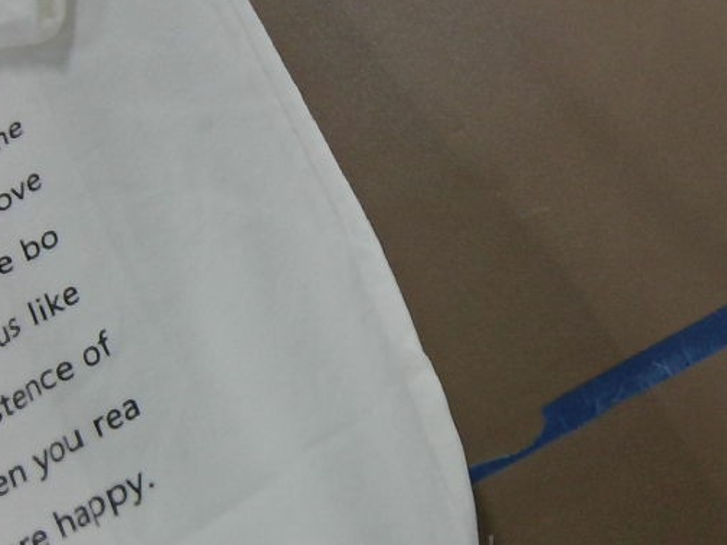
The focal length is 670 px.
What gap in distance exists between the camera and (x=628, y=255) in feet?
0.641

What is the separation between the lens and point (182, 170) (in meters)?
0.233

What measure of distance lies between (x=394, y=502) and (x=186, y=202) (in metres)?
0.120

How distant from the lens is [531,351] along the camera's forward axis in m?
0.198

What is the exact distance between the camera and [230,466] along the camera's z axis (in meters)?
0.211

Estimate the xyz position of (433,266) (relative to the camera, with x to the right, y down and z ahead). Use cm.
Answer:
(2.2, -0.2, 20.9)

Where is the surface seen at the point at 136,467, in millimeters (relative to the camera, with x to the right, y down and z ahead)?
(-72, 63, 219)

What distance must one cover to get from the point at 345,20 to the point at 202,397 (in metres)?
0.135

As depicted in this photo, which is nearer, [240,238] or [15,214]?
[240,238]

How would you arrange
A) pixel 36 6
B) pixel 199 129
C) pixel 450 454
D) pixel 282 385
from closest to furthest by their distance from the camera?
1. pixel 450 454
2. pixel 282 385
3. pixel 199 129
4. pixel 36 6

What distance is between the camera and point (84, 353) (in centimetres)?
23.0

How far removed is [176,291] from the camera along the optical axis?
22.6cm

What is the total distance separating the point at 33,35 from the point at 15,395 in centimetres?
13.4

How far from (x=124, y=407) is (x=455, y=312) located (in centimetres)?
11.2

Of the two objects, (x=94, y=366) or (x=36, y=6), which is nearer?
(x=94, y=366)

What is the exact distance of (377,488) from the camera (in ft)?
0.643

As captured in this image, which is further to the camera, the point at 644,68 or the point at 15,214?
the point at 15,214

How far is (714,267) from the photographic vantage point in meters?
0.189

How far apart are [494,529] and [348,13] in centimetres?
17.4

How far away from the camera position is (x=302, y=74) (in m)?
0.231

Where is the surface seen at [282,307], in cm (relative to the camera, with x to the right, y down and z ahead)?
(-2.6, 1.1, 21.6)

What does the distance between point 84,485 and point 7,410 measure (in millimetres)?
39

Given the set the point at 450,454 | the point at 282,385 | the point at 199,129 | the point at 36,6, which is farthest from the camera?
the point at 36,6
